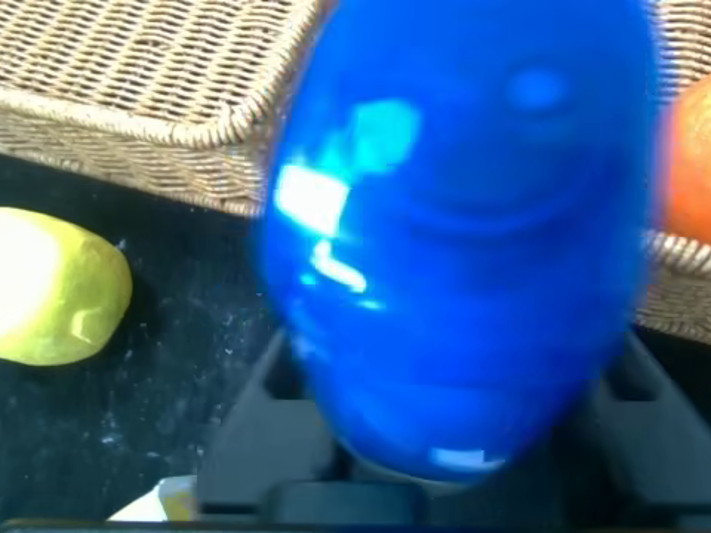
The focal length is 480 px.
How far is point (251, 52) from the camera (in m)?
0.26
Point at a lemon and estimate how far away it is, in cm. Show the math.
Position in the image: (27, 285)
Edges: (14, 362), (44, 214)
Size in the image = √((44 − 14)² + (362 − 214)²) = 151 px
Actual size ≈ 5.9 cm
Distance = focal length × actual size / size in the image = 480 × 5.9 / 151 = 18.8 cm
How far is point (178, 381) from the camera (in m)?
0.21
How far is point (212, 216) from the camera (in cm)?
23.4
